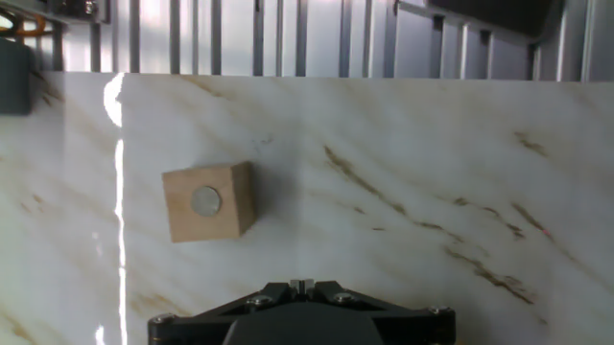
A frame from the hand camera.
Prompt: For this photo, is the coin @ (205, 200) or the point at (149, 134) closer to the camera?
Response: the coin @ (205, 200)

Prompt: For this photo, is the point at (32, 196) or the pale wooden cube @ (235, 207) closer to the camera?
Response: the pale wooden cube @ (235, 207)

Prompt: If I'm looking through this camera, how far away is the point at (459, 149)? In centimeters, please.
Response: 38.5 centimeters

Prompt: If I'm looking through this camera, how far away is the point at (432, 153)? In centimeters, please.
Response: 38.8 centimeters

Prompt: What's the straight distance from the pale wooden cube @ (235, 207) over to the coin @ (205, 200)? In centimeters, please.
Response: 2.5 centimeters

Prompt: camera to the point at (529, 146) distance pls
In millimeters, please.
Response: 378 millimeters

